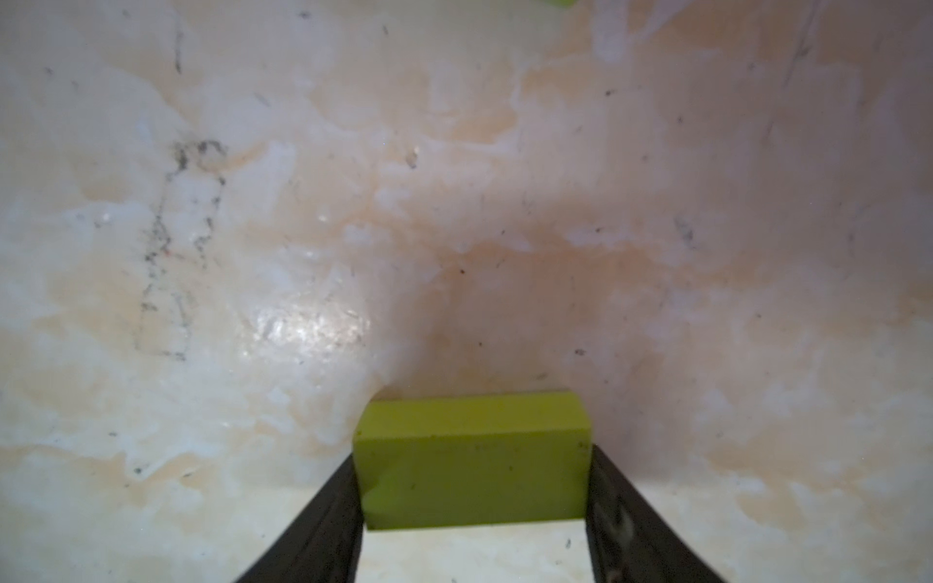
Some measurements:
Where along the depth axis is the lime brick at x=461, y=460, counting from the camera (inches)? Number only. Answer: 3.3
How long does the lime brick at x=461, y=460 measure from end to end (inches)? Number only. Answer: 2.4
